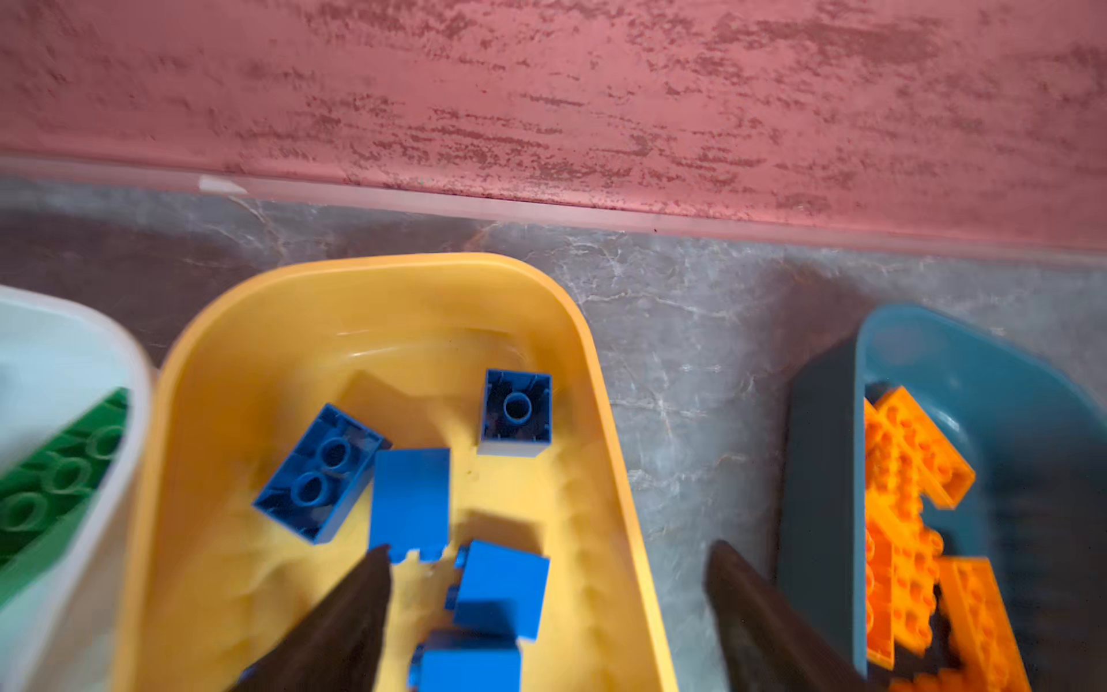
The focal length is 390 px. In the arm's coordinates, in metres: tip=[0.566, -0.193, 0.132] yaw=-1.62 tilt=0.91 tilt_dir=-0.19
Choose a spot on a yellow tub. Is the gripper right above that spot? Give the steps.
Yellow tub: at (382, 337)
Spot straight below the gripper: (508, 553)
Error right in the image ≈ -0.071 m
Error up in the image ≈ 0.099 m
Image right, in the arm's axes = (cos(yaw), sin(yaw)) = (cos(-1.62), sin(-1.62)) = (-0.049, -0.999)
Image up, in the arm's axes = (-sin(yaw), cos(yaw)) = (0.999, -0.049)
Move = error right · image right + error up · image up = -0.071 · (-0.049, -0.999) + 0.099 · (0.999, -0.049) = (0.102, 0.066) m
Goal = tip + move = (0.566, -0.193) + (0.102, 0.066) = (0.668, -0.127) m
Length of the move = √(0.102² + 0.066²) = 0.121 m
Lined up (within 0.02 m)? 0.121 ≥ 0.02, so no
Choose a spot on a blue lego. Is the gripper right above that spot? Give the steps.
Blue lego: at (309, 496)
Spot straight below the gripper: (508, 553)
Error right in the image ≈ -0.089 m
Error up in the image ≈ 0.024 m
Image right, in the arm's axes = (cos(yaw), sin(yaw)) = (cos(-1.62), sin(-1.62)) = (-0.049, -0.999)
Image up, in the arm's axes = (-sin(yaw), cos(yaw)) = (0.999, -0.049)
Move = error right · image right + error up · image up = -0.089 · (-0.049, -0.999) + 0.024 · (0.999, -0.049) = (0.028, 0.088) m
Goal = tip + move = (0.566, -0.193) + (0.028, 0.088) = (0.594, -0.105) m
Length of the move = √(0.028² + 0.088²) = 0.092 m
Lined up (within 0.02 m)? 0.092 ≥ 0.02, so no
